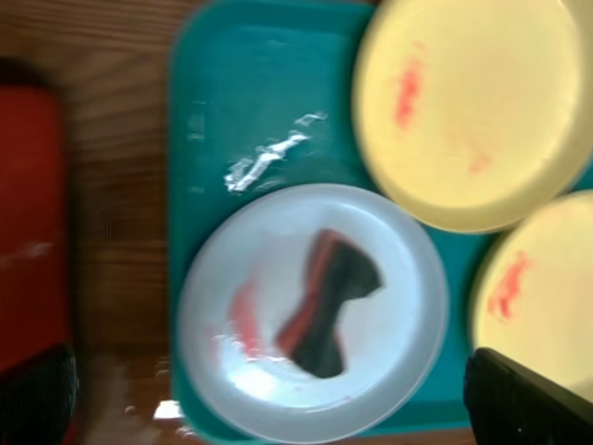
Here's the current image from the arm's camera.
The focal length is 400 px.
Looking at the image, the tray at (261, 74) is positioned relative to the plate at (315, 233) in this vertical direction: up.
Decreasing the gripper's distance from the plate at (315, 233) requires a lateral move to the right.
